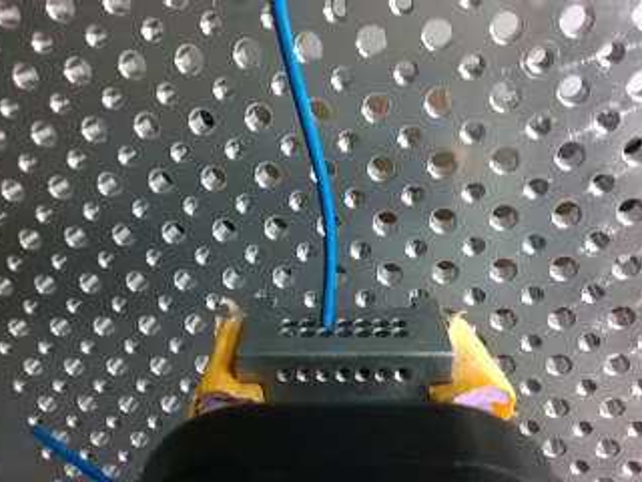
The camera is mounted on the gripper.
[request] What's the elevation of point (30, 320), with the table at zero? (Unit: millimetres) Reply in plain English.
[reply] It's 0 mm up.
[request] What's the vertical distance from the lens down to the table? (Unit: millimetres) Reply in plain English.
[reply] It's 198 mm up.
